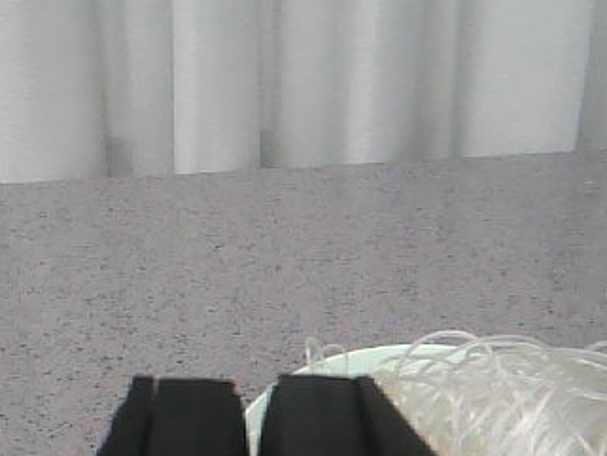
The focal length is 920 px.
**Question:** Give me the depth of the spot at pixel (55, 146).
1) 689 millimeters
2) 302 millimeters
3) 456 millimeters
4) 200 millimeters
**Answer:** 1) 689 millimeters

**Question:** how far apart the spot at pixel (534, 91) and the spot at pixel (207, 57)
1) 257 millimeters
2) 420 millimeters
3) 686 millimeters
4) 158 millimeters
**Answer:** 1) 257 millimeters

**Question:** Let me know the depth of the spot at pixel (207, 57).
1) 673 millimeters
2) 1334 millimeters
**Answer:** 1) 673 millimeters

